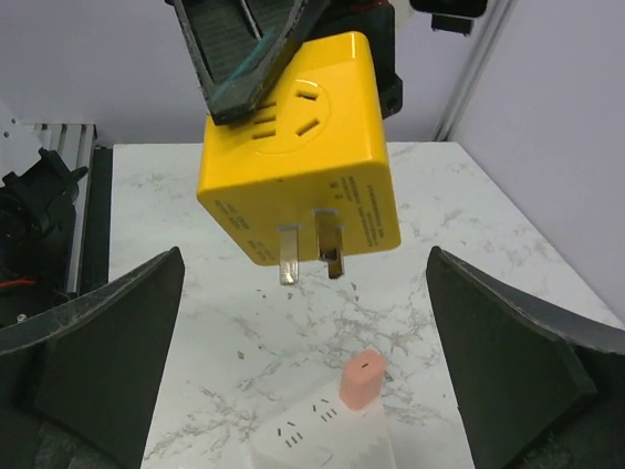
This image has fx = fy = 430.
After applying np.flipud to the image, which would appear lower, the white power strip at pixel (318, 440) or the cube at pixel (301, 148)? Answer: The cube
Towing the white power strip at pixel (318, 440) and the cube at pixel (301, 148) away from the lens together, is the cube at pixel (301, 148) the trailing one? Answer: Yes
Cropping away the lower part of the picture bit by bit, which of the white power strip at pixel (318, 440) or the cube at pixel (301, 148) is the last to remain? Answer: The cube
